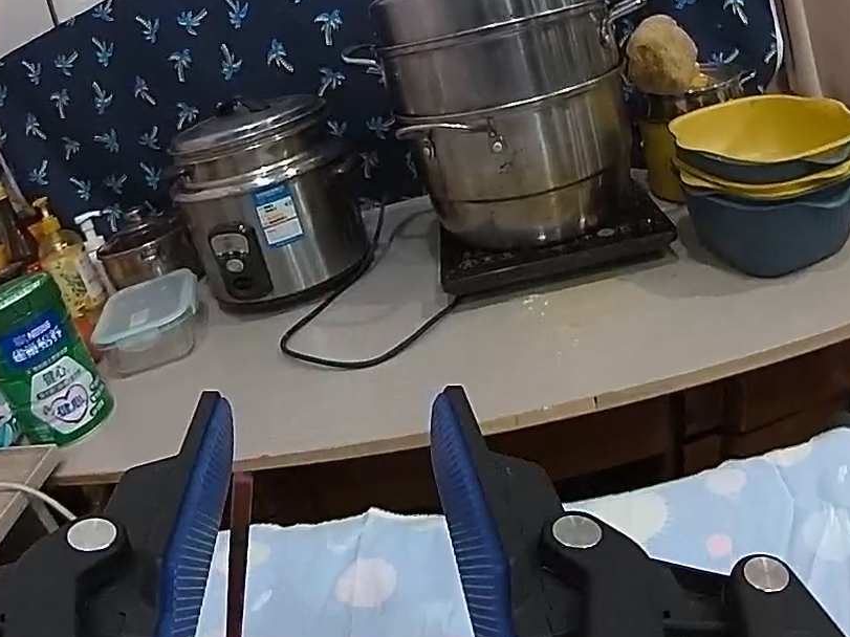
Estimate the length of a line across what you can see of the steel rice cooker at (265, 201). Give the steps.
Actual size ≈ 22.7 cm
Opposite edges: (189, 225), (347, 176)
Apparent size = √((347 − 189)² + (225 − 176)²) = 165 px
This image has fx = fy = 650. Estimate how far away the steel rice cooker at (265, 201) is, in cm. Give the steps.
Distance from the camera = focal length × actual size ÷ apparent size = 650 × 22.7 ÷ 165 = 89.4 cm
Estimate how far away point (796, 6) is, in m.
0.75
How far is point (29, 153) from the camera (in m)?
1.20
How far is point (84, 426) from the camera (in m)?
0.72
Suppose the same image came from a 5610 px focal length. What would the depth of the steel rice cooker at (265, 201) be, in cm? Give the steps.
Distance from the camera = focal length × actual size ÷ apparent size = 5610 × 22.7 ÷ 165 = 771.8 cm
